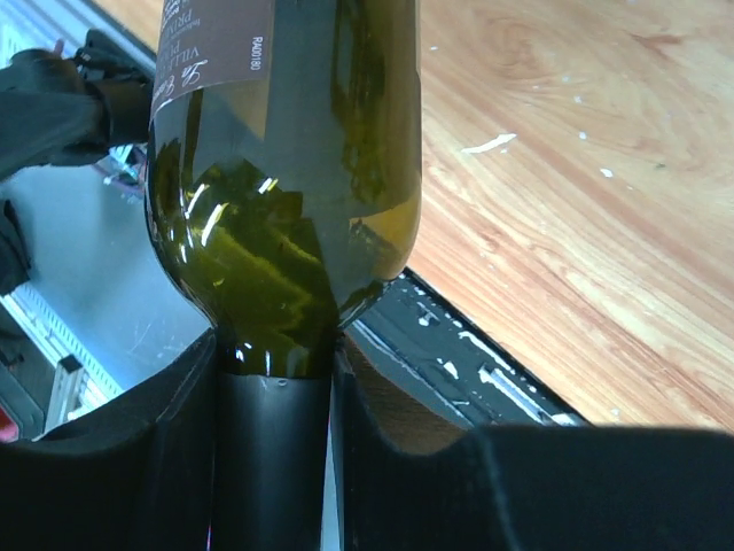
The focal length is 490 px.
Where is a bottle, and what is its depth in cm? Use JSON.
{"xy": [283, 149], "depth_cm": 10.8}
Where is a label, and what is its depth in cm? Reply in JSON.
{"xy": [216, 33], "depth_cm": 11.2}
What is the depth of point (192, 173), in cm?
11.2
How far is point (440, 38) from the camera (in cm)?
32.1
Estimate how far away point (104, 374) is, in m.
0.74
